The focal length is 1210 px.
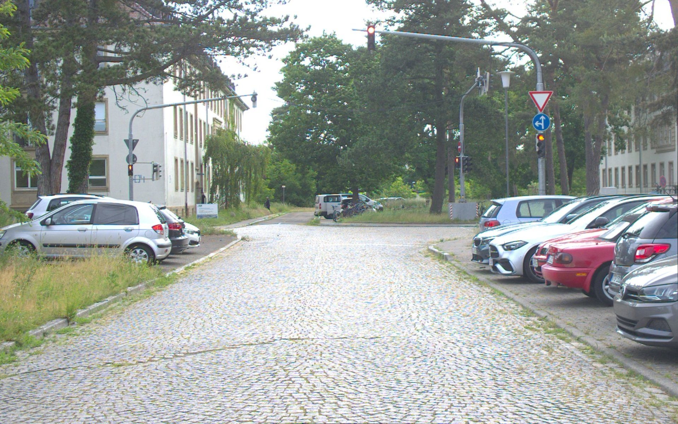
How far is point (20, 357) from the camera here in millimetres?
12236

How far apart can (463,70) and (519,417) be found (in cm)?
6416

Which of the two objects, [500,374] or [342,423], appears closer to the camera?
[342,423]

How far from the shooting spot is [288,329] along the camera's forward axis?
13.8m

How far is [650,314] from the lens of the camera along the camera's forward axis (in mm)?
10991

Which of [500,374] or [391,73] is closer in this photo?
[500,374]

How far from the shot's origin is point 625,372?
1090cm

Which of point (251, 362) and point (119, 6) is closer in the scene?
point (251, 362)

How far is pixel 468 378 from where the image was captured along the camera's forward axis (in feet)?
33.2

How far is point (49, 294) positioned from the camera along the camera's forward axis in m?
16.6

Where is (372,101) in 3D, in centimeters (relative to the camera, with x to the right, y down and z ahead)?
(207, -606, 6947)

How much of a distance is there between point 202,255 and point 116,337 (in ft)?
63.6

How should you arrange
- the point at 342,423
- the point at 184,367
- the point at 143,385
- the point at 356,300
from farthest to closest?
the point at 356,300, the point at 184,367, the point at 143,385, the point at 342,423

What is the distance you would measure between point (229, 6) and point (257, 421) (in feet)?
130

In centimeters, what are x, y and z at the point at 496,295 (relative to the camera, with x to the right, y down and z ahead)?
(256, 139, 1934)

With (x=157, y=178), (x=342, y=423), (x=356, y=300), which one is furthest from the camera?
(x=157, y=178)

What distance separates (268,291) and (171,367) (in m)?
8.32

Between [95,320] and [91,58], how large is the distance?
88.0 ft

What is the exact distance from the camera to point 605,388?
388 inches

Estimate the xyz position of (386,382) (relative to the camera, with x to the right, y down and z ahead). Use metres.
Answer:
(0.41, 1.41, 9.86)

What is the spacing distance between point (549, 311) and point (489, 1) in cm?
5442

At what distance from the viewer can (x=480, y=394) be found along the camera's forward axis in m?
9.30

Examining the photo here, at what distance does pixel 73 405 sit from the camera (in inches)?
357
